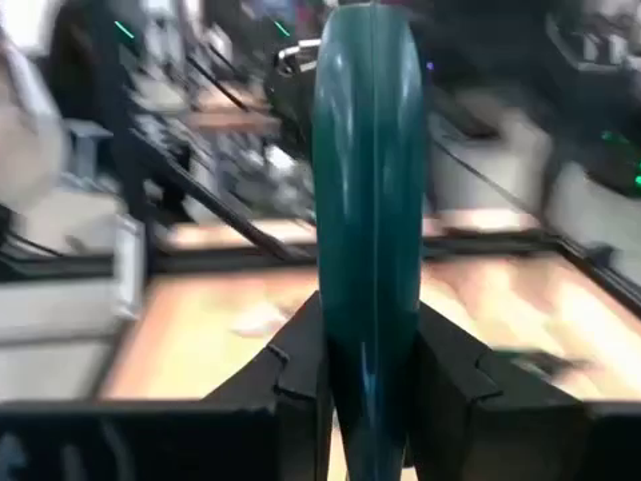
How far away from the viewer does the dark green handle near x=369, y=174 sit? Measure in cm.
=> 7.6 cm
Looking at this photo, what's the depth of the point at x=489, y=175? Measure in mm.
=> 3345 mm
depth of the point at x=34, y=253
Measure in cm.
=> 74.2 cm
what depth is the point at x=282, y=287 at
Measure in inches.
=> 27.4 in
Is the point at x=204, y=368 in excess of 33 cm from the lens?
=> yes
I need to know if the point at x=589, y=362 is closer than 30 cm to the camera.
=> no
